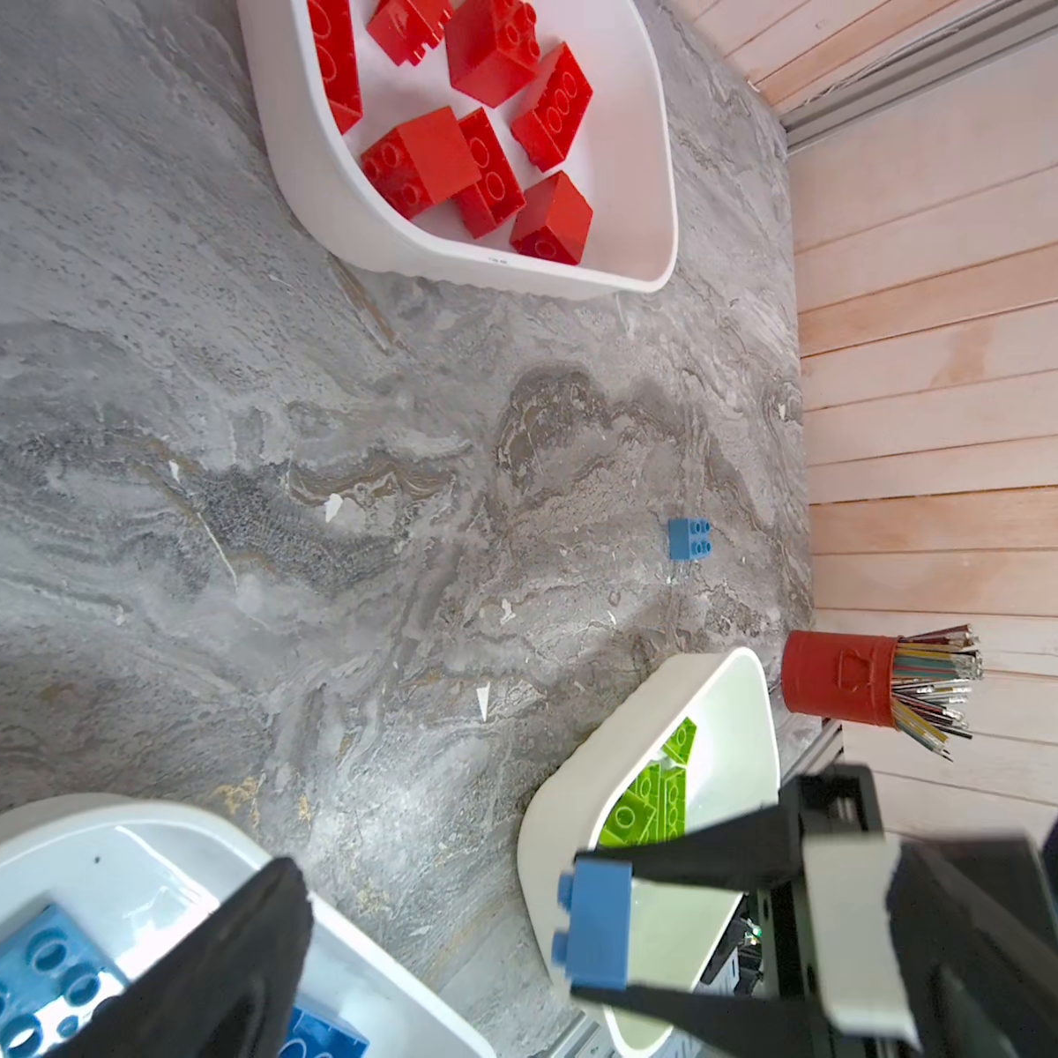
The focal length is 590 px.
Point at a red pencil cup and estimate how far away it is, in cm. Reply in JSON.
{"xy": [835, 670], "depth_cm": 64.0}
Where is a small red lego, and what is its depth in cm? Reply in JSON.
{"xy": [553, 226], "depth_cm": 34.3}
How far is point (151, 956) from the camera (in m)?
0.21
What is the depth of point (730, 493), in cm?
58.3
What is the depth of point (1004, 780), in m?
0.72
